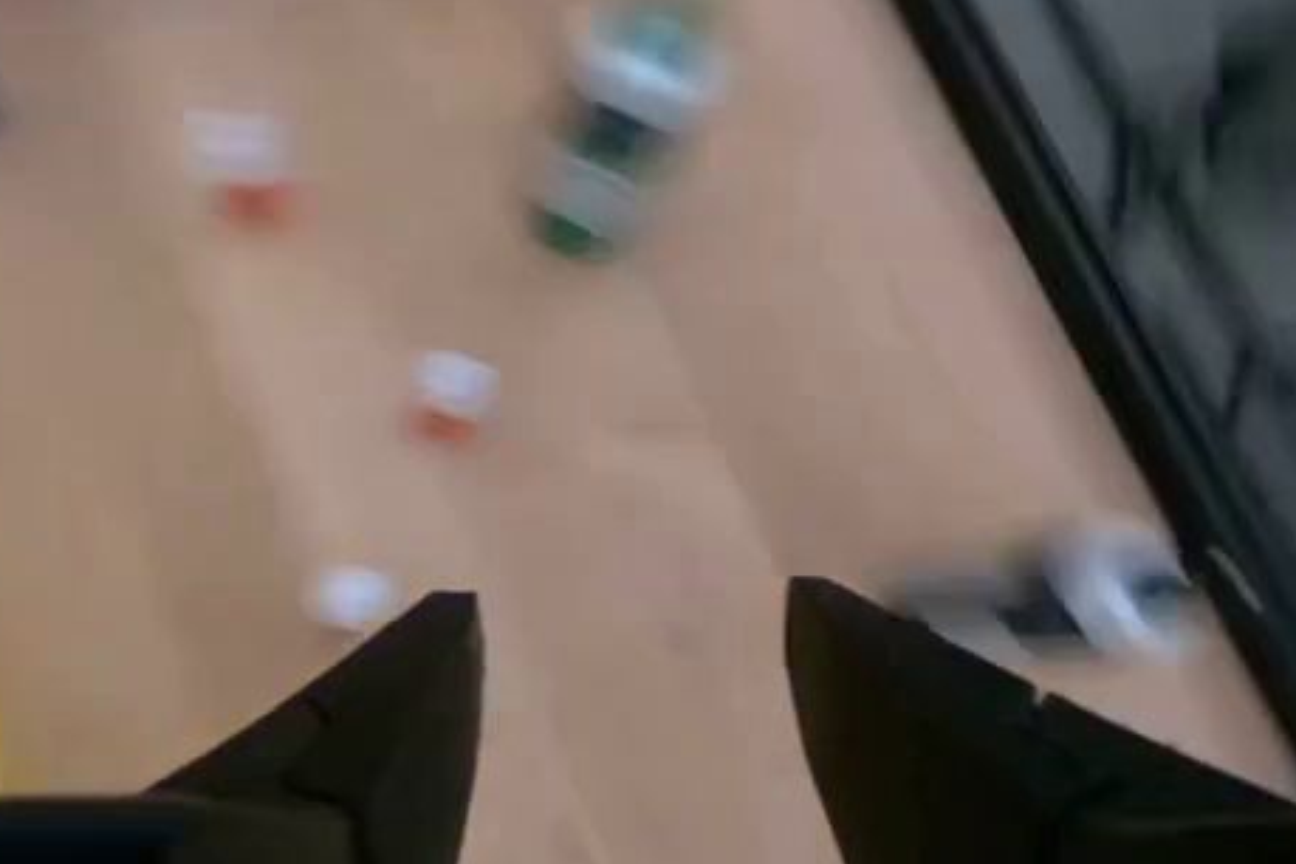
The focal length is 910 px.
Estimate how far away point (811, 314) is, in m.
0.339
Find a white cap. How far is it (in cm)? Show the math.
Pixel: (235, 139)
Endpoints: (190, 146), (286, 146)
Apparent span = 286 - 190 = 96 px
Physical span ~ 3.2 cm
Depth = focal length * physical span / apparent span = 910 * 3.2 / 96 = 30.3 cm
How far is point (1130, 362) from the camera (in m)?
0.348
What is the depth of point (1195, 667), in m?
0.335
